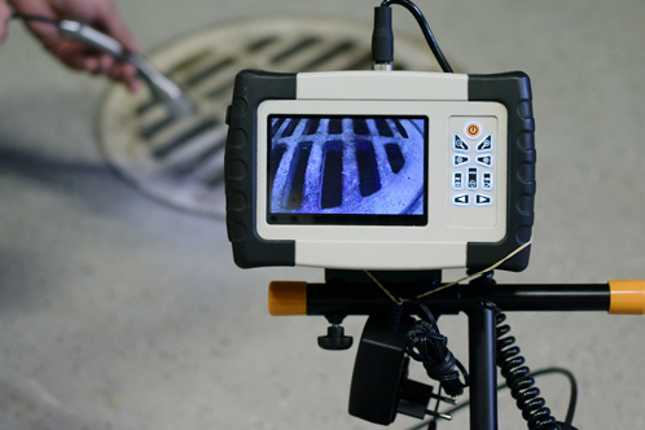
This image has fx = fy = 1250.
The real-world length of the pipe inspection camera monitor at column 380, row 169 comes to approximately 16.4cm.
To fit around the coiled black cable at column 521, row 380, the fingers should spread 1.4cm.
The circular drain cover has a depth from the camera of 133.5cm.
The distance separating the pipe inspection camera monitor at column 380, row 169 and the coiled black cable at column 521, row 380 is roughly 15.1cm.
Between the metal probe tool and the pipe inspection camera monitor at column 380, row 169, the greater distance from the camera belongs to the metal probe tool.
The estimate for the length of the metal probe tool is 15.3cm.
Looking through the camera, the coiled black cable at column 521, row 380 is about 71.0cm away.
